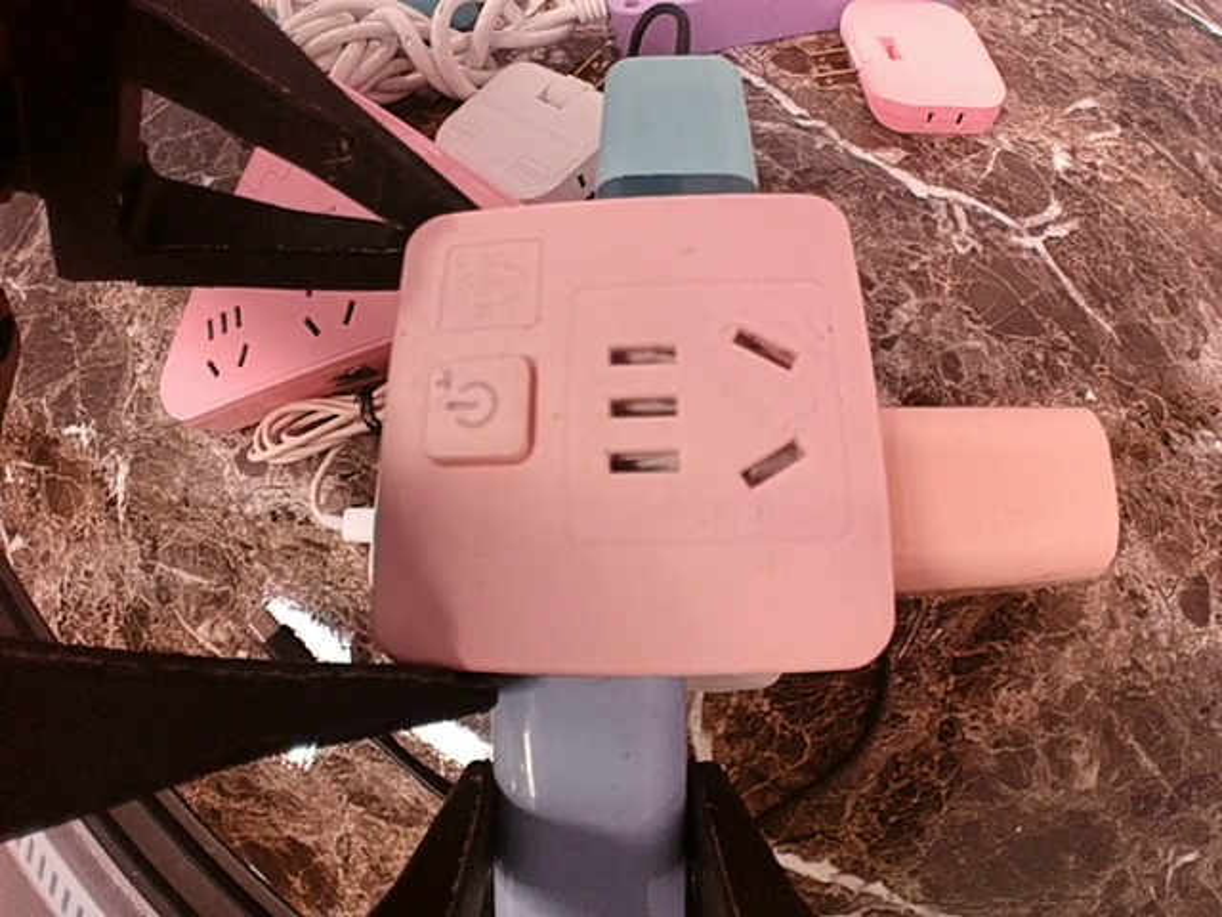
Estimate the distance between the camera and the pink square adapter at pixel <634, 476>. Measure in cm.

7.0 centimeters, roughly.

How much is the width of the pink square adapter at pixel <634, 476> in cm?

roughly 5.7 centimeters

